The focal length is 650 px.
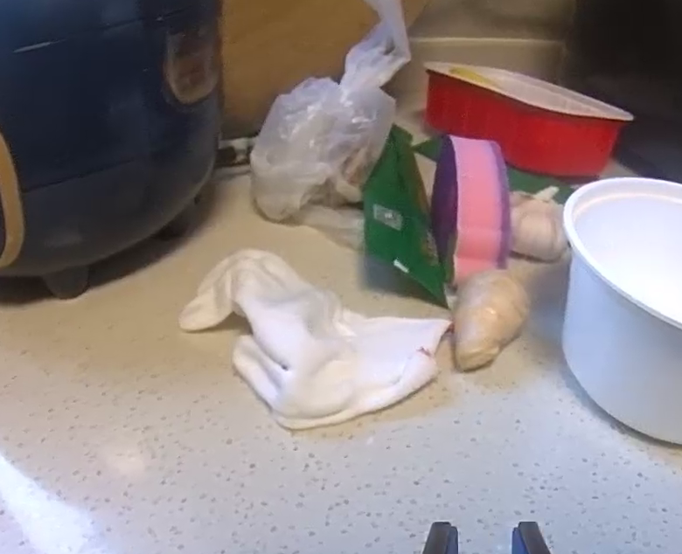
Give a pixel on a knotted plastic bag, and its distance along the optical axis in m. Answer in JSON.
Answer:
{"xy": [323, 140], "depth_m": 0.415}

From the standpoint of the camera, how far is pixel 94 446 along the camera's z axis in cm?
27.6

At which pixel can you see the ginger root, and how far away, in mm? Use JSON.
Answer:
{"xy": [490, 319], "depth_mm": 312}

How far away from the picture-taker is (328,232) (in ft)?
1.412

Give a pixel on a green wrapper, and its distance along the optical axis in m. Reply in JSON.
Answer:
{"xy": [402, 223], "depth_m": 0.382}

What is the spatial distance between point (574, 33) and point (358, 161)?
316mm

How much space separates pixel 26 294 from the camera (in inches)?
14.81

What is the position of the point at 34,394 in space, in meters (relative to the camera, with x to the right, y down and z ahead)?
(-0.158, 0.052, 0.303)

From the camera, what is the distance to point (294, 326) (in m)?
0.292

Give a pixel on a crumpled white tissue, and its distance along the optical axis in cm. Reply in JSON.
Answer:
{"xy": [319, 349], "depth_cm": 28.9}

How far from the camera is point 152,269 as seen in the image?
1.297ft

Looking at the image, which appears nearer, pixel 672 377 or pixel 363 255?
pixel 672 377

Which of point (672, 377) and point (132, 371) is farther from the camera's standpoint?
point (132, 371)

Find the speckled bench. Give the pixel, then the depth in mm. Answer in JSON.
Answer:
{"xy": [127, 467], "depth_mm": 265}

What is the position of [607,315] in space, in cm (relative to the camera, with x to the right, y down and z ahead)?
(11.0, 1.5, 25.6)

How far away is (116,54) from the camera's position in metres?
0.297

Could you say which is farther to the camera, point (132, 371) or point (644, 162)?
point (644, 162)

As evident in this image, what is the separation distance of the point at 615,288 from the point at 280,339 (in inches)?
5.64

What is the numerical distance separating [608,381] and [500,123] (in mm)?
269

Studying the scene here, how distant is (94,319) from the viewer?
355 millimetres

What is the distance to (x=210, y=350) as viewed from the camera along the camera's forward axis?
0.330 meters

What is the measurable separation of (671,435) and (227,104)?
0.402 m
